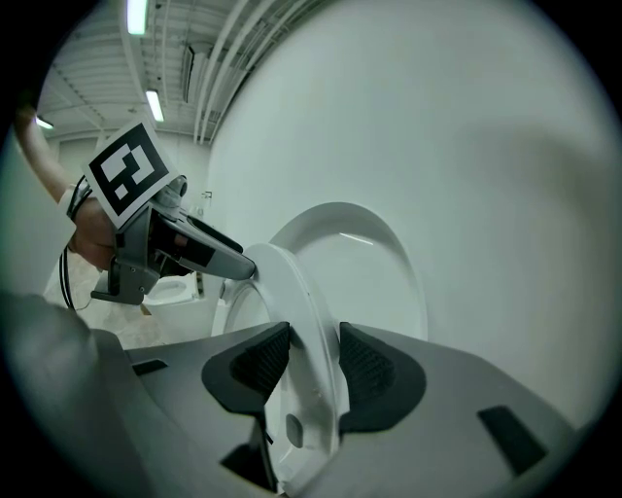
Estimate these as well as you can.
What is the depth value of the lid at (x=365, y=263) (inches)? 7.9 inches
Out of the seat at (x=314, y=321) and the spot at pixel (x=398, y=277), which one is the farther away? The spot at pixel (x=398, y=277)
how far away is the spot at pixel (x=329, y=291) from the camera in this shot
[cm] 23.5 centimeters
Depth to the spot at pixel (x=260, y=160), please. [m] 0.572 meters
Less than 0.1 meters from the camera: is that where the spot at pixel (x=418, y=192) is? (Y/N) N
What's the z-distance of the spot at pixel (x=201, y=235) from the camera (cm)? 11.2 centimeters
